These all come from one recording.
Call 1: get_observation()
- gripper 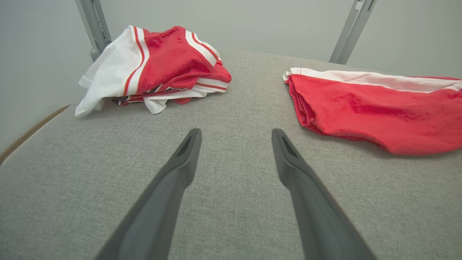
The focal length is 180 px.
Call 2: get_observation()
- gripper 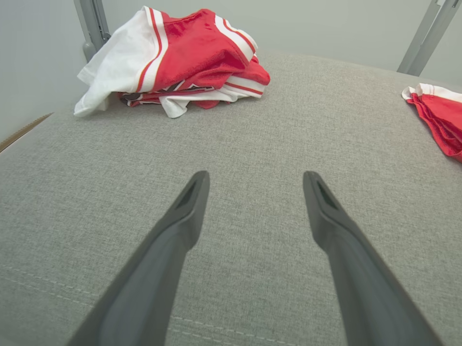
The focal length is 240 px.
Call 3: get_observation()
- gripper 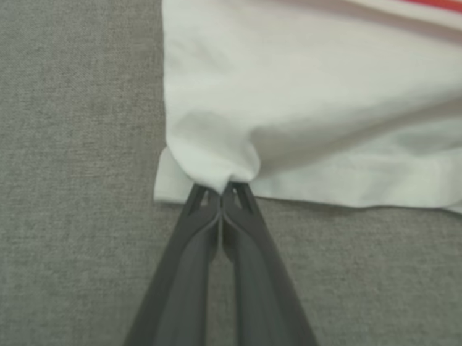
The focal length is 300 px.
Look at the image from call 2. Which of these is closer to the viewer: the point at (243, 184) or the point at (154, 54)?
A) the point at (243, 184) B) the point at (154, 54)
A

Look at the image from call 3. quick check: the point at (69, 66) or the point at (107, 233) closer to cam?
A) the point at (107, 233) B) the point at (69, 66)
A

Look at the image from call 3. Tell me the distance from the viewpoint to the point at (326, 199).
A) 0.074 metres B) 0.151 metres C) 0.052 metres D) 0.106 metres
D

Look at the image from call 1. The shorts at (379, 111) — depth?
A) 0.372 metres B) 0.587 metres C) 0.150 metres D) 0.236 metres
D

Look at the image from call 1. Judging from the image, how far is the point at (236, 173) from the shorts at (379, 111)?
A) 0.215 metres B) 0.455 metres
A

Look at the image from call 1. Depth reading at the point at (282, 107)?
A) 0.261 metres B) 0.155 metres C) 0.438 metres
A

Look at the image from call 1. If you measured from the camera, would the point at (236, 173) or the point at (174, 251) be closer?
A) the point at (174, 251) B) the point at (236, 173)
A

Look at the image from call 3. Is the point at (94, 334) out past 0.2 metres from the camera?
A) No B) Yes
A

